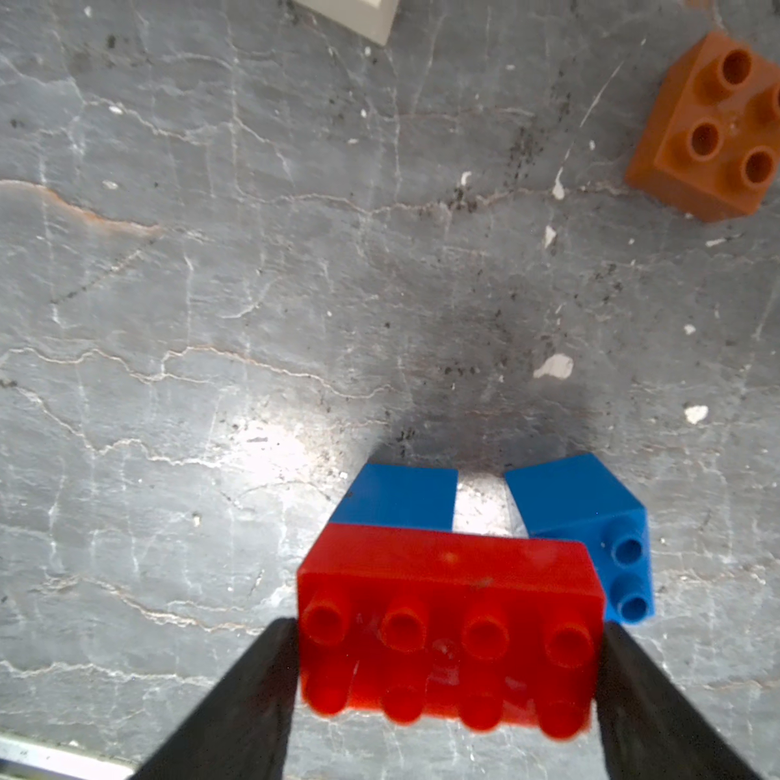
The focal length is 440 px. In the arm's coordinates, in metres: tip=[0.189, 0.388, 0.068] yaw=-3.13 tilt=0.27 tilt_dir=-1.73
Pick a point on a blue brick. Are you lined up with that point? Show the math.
Blue brick: pixel (402, 496)
Spot straight below the gripper: (454, 640)
Gap right in the image ≈ -0.014 m
Gap up in the image ≈ 0.015 m
Image right, in the arm's axes = (cos(yaw), sin(yaw)) = (cos(-3.13), sin(-3.13)) = (-1.000, -0.012)
Image up, in the arm's axes = (-sin(yaw), cos(yaw)) = (0.012, -1.000)
Move = gap right × image right + gap up × image up = -0.014 × (-1.000, -0.012) + 0.015 × (0.012, -1.000) = (0.014, -0.015) m
New position = tip + move = (0.189, 0.388) + (0.014, -0.015) = (0.203, 0.373) m
Length of the move = √(0.014² + (-0.015)²) = 0.021 m
Lined up (within 0.02 m)? 0.021 ≥ 0.02, so no
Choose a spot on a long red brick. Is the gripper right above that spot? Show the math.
Long red brick: pixel (448, 584)
Spot straight below the gripper: (454, 640)
Gap right in the image ≈ -0.002 m
Gap up in the image ≈ 0.019 m
Image right, in the arm's axes = (cos(yaw), sin(yaw)) = (cos(-3.13), sin(-3.13)) = (-1.000, -0.012)
Image up, in the arm's axes = (-sin(yaw), cos(yaw)) = (0.012, -1.000)
Move = gap right × image right + gap up × image up = -0.002 × (-1.000, -0.012) + 0.019 × (0.012, -1.000) = (0.002, -0.019) m
New position = tip + move = (0.189, 0.388) + (0.002, -0.019) = (0.191, 0.369) m
Length of the move = √(0.002² + (-0.019)²) = 0.019 m
Lined up (within 0.02 m)? 0.019 < 0.02, so yes
